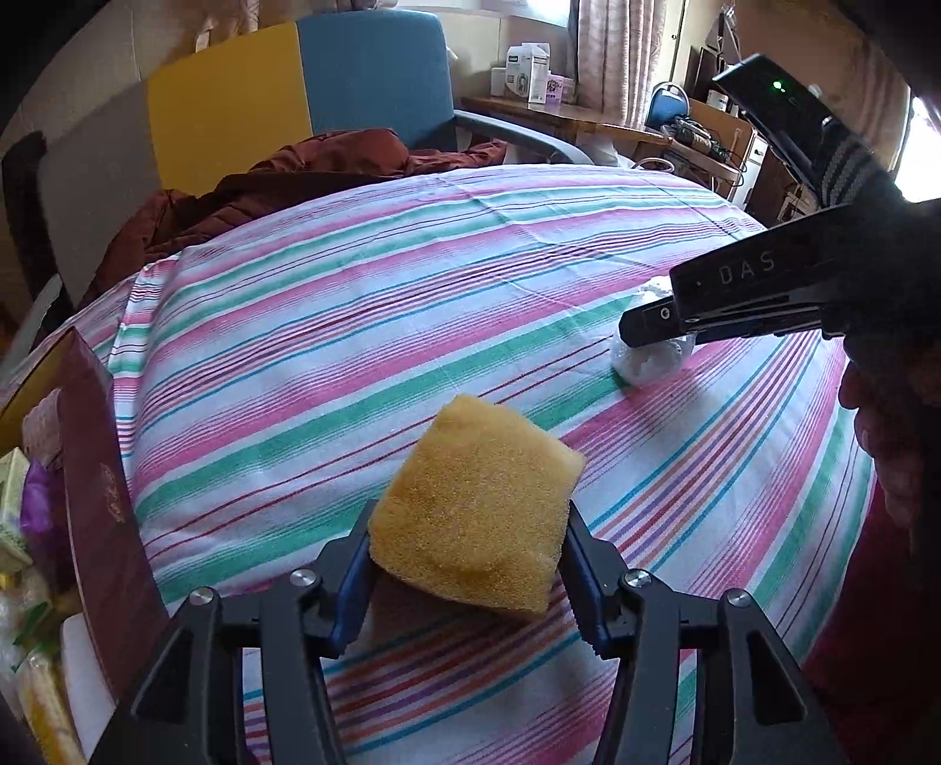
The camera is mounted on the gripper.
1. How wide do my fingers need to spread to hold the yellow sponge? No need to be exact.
roughly 5 cm
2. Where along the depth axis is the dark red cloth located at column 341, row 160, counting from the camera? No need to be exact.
roughly 38 cm
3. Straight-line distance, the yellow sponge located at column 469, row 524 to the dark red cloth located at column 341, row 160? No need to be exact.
roughly 49 cm
